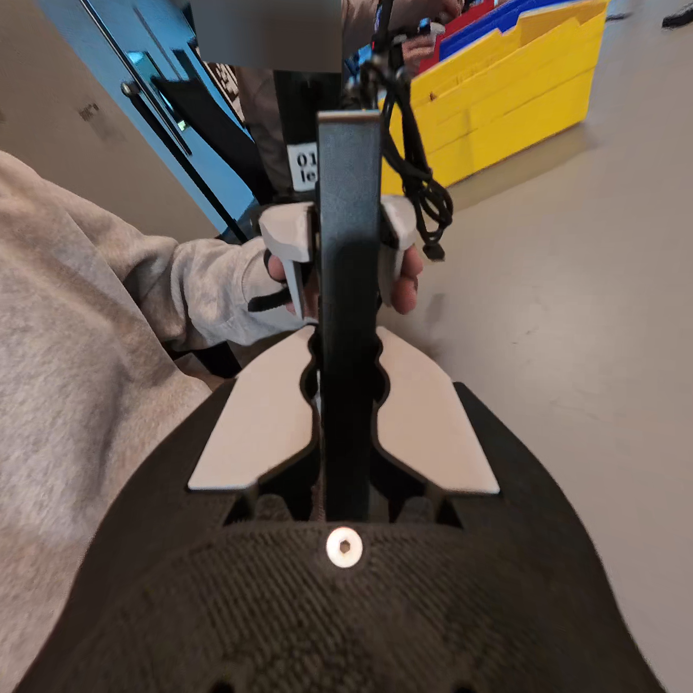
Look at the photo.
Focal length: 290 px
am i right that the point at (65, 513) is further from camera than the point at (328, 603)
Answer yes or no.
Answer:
yes
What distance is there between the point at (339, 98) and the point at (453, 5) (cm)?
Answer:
Around 112.1 centimetres.
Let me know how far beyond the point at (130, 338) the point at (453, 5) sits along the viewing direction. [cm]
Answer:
55.4 centimetres, approximately.
